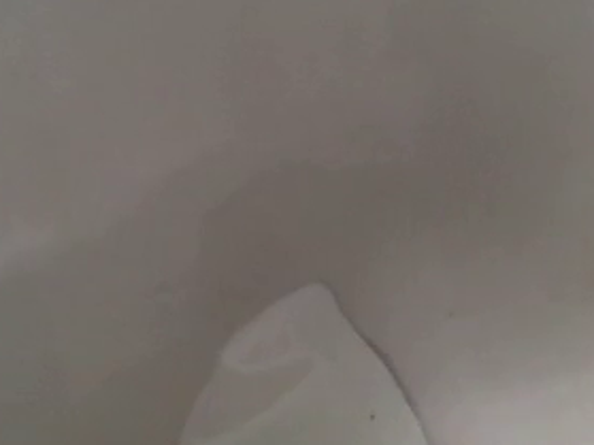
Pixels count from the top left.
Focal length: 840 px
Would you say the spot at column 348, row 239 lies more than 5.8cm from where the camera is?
yes

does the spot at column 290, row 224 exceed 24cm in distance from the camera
no

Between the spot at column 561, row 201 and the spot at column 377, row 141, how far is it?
2.8cm

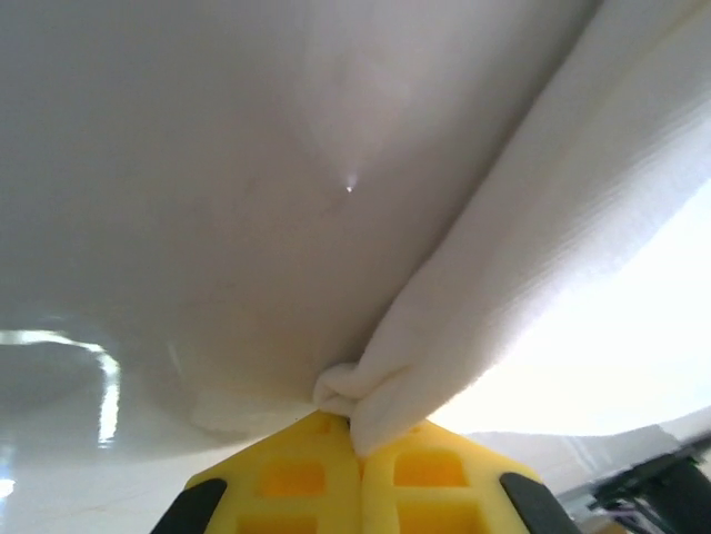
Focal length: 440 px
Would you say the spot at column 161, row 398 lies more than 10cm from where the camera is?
no

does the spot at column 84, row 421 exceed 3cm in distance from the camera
yes

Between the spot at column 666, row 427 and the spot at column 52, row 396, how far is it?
39.2cm

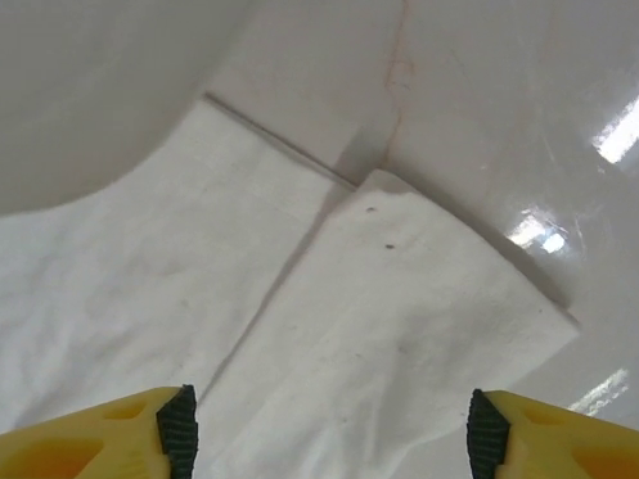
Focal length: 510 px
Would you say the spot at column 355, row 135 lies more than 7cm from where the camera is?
yes

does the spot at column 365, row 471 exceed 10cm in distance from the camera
yes

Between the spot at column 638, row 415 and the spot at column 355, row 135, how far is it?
17.8cm

